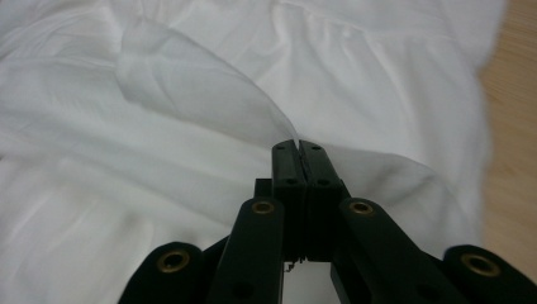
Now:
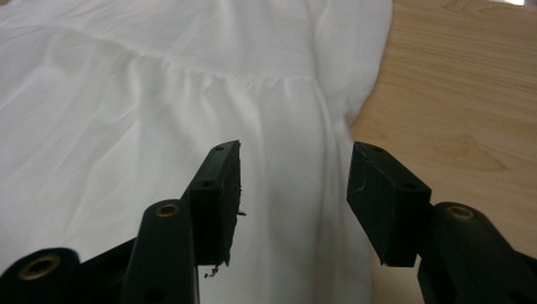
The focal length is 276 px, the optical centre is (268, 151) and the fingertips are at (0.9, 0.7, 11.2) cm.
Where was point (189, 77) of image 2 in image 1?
[328, 27]
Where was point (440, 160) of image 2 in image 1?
out of view
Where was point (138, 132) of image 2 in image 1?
[286, 66]
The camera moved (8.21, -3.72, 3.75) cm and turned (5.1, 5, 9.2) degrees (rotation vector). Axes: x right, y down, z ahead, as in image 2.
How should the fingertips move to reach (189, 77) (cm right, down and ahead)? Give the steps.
Same point in image 1: (328, 27)
Lens distortion: small
Corrected for the turn = (328, 27) rotated by (-5.1, -5, -9.2) degrees = (284, 51)
Parallax in x = 284 - 189 = 95 px
Pixels from centre = 284 - 268 = 16 px
Depth = (focal length * move right - pixels from centre * move ahead) / parallax = (276 * 8.21 - 16 * 3.75) / 95 = (2265.96 - 60) / 95 = 2205.96 / 95 = 23.2 cm
Right of the camera = (x - centre x) * depth / focal length = (189 - 268) * 23.2 / 276 = -6.6 cm
Down from the camera = (y - centre y) * depth / focal length = (77 - 151) * 23.2 / 276 = -6.2 cm
From the fingertips = (right, down, depth) - fingertips = (-6.6, -6.2, 23.2) - (0.9, 0.7, 11.2) = (-7.5, -6.9, 12.0) cm
Would the fingertips close on that exact spot? no
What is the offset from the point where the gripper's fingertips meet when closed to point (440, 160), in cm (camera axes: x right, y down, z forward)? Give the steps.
Same point in image 1: out of view, so can't triangulate
Estimated depth ≈ 16.7 cm
Right of the camera = (x - centre x) * depth / focal length = (440 - 268) * 16.7 / 276 = 10.4 cm
Down from the camera = (y - centre y) * depth / focal length = (160 - 151) * 16.7 / 276 = 0.5 cm
From the fingertips = (right, down, depth) - fingertips = (10.4, 0.5, 16.7) - (0.9, 0.7, 11.2) = (9.5, -0.2, 5.5) cm
Would the fingertips close on that exact spot? no
